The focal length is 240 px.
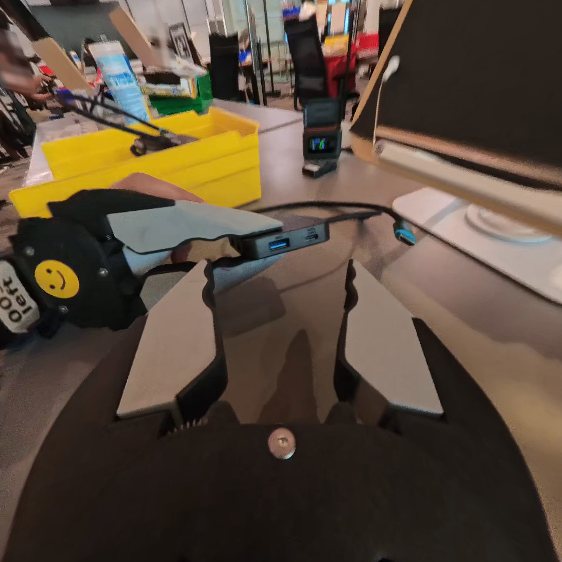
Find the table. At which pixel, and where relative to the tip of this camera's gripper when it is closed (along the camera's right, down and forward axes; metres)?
(451,310), offset (0.151, 0.040, 0.056)

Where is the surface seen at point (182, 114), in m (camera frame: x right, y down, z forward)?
(-0.178, -0.300, 0.425)

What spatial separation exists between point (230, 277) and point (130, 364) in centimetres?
8.8

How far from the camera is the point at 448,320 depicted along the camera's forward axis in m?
0.203

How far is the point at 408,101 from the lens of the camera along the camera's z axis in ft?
0.764

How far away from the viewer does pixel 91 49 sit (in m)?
0.648

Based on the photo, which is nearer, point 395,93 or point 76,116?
point 395,93

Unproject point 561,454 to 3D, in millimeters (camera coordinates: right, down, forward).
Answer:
(161, 99, 135)

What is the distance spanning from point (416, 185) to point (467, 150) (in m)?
0.190

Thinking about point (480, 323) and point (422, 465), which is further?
point (480, 323)

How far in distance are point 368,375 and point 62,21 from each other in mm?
7868

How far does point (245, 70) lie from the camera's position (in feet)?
12.759

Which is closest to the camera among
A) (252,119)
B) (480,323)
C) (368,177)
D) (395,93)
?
(480,323)

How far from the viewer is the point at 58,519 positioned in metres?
0.043

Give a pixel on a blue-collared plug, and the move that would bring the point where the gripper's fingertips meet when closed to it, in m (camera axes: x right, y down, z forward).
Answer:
(404, 232), offset (0.137, -0.039, 0.108)

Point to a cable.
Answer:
(349, 205)

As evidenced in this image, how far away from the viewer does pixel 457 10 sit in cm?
20.2

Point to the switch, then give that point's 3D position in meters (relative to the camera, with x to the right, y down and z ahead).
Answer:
(282, 240), at (0.001, -0.025, 0.145)

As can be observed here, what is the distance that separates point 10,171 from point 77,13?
12.556ft

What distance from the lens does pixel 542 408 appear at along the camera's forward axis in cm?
15.2

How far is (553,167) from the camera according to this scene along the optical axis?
15.8cm
